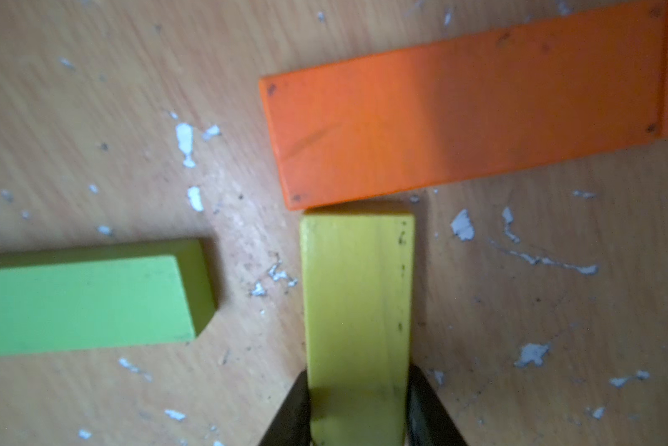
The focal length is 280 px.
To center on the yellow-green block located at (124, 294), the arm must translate left.
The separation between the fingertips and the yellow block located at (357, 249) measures 5.0 centimetres.
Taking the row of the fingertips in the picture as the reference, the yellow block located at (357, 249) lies above it.
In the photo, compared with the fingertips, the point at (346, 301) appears higher.
